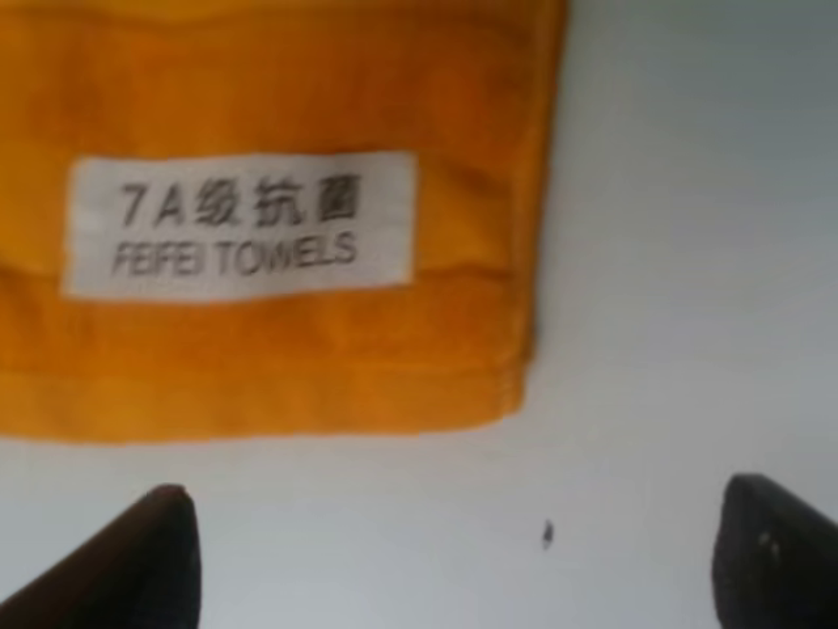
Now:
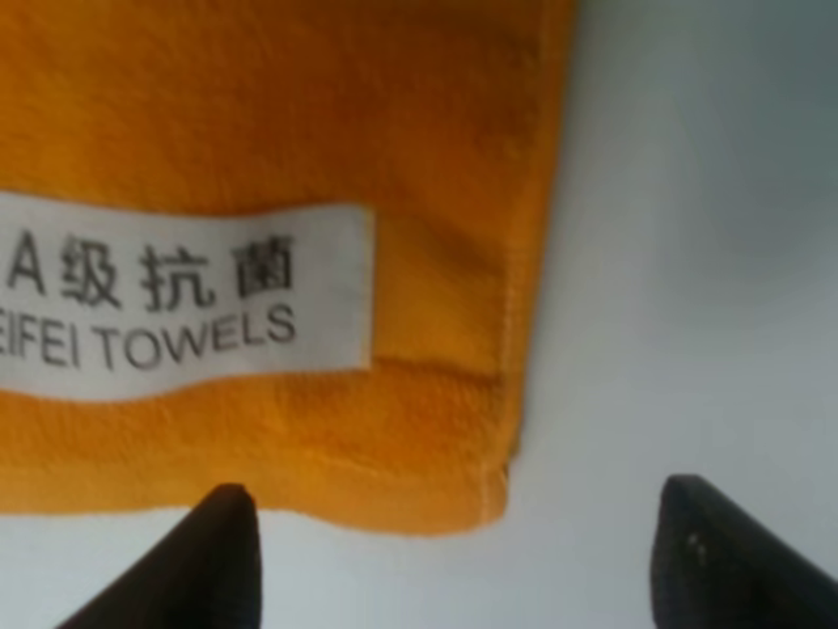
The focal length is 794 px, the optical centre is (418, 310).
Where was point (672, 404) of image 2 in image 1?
[661, 302]
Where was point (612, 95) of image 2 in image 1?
[581, 60]
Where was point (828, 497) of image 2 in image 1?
[806, 376]
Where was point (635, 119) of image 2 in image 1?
[601, 77]
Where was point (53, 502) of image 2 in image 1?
[170, 415]
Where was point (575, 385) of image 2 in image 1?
[581, 292]
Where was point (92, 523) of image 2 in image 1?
[199, 439]
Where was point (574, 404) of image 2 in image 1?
[582, 308]
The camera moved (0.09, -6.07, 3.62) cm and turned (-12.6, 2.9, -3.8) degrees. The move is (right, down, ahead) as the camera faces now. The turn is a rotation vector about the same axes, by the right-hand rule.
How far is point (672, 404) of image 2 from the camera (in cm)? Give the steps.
In image 1: (661, 302)
Lens distortion: small
Without the rotation = (661, 302) rotated by (12.6, -2.9, 3.8) degrees = (629, 141)
Parallax in y = 141 - 404 = -263 px
Pixels from centre = 141 - 310 = -169 px
Depth = (focal length · move down - pixels from centre · move ahead) / parallax = (794 · (-6.07) - (-169) · 3.62) / (-263) = (-4819.58 - (-611.78)) / (-263) = -4207.8 / (-263) = 16.0 cm
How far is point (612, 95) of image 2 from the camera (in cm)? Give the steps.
In image 1: (581, 60)
Lens distortion: small
Without the rotation = (581, 60) rotated by (12.6, -2.9, 3.8) degrees = (577, -134)
Parallax in y = -134 - 95 = -229 px
Pixels from centre = -134 - 310 = -444 px
Depth = (focal length · move down - pixels from centre · move ahead) / parallax = (794 · (-6.07) - (-444) · 3.62) / (-229) = (-4819.58 - (-1607.28)) / (-229) = -3212.3 / (-229) = 14.0 cm
